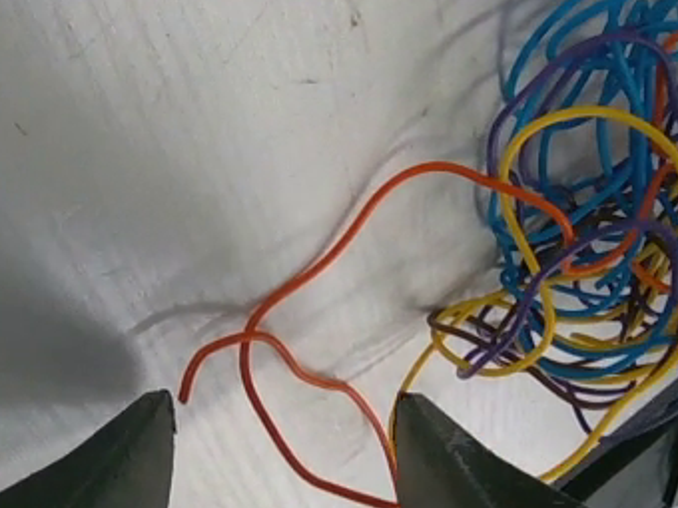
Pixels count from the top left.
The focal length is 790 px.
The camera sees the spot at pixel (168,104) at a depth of 11.8cm.
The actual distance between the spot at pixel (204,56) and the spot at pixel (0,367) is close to 5.8cm.
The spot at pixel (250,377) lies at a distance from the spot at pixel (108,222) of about 5.2cm.
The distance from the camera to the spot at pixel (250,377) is 15.9cm.
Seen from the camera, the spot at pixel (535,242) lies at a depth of 19.0cm.
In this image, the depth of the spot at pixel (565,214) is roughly 18.9cm.
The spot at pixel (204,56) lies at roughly 11.7cm from the camera.
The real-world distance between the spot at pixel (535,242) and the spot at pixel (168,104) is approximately 10.4cm.
